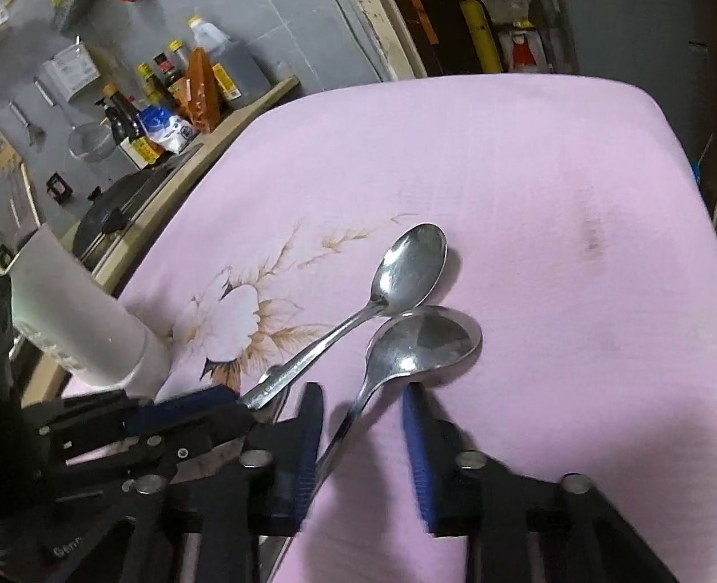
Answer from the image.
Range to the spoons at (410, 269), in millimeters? 154 millimeters.
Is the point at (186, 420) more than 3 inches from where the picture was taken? Yes.
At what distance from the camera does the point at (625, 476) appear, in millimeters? 71 millimeters.
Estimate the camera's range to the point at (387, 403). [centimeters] 13 centimeters.
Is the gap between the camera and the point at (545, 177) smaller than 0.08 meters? No.
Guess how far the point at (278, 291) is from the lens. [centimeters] 20 centimeters.
